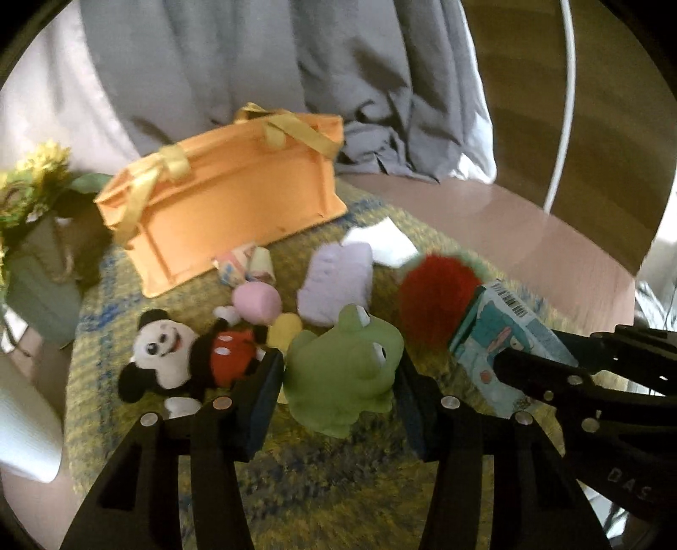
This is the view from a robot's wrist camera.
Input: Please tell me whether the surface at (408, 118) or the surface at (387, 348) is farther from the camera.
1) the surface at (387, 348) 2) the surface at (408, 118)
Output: 2
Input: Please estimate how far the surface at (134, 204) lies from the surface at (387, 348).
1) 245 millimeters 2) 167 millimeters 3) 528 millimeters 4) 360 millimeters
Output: 1
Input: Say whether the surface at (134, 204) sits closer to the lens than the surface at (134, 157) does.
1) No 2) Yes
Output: 2
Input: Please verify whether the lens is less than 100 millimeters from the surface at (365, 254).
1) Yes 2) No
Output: 2
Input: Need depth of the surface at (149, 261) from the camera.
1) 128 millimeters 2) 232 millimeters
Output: 2
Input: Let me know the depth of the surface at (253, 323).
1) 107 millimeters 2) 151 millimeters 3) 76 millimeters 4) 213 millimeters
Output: 4
